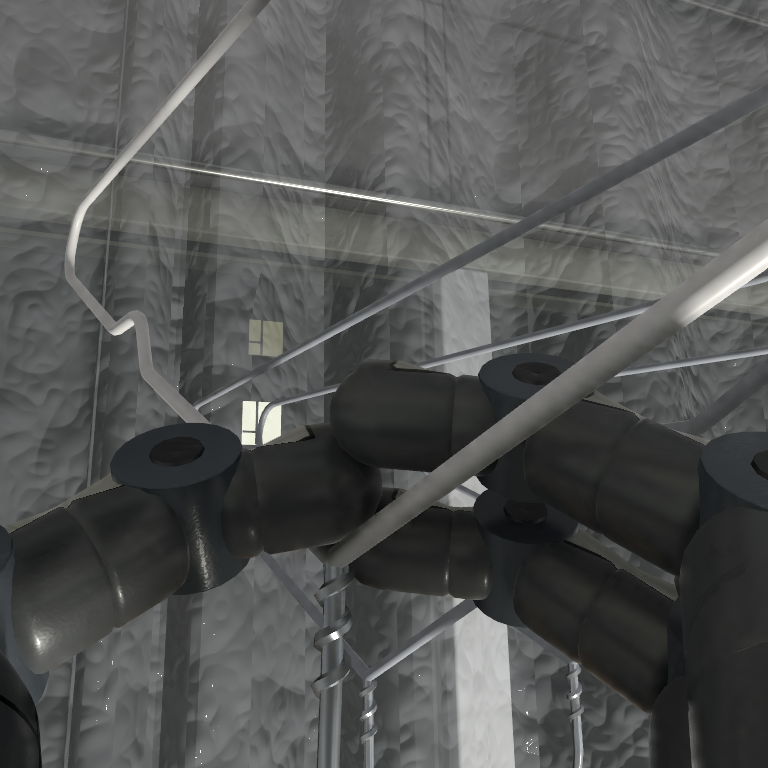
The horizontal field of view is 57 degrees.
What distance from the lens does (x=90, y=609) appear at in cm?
8.5

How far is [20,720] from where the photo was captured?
67 millimetres

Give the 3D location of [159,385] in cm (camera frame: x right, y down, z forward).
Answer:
(-5.7, 0.0, 17.8)

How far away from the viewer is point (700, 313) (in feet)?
0.22

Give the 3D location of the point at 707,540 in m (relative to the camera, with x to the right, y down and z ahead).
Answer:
(0.032, 0.015, 0.070)

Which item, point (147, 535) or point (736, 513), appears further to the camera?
point (147, 535)

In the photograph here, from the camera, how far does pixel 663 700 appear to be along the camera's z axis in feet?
0.27

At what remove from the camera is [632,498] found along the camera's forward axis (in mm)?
81

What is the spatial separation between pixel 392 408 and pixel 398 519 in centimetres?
1.5

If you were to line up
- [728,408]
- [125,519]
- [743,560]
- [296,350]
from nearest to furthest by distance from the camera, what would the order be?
1. [743,560]
2. [125,519]
3. [728,408]
4. [296,350]

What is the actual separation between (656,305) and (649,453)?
0.064ft

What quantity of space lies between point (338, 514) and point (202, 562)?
2.0cm

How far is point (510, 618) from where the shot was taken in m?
0.11

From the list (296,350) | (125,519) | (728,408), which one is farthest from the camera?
(296,350)

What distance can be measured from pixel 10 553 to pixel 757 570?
0.255ft

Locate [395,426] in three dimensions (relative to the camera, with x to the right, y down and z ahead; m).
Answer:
(0.002, 0.006, 0.098)

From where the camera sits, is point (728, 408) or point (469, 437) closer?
point (469, 437)

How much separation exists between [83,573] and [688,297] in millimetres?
74

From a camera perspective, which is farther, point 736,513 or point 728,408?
point 728,408

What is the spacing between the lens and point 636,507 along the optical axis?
0.265ft

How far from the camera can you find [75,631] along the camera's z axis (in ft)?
0.28

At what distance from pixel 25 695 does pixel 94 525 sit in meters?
0.02

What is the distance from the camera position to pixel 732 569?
6.4cm
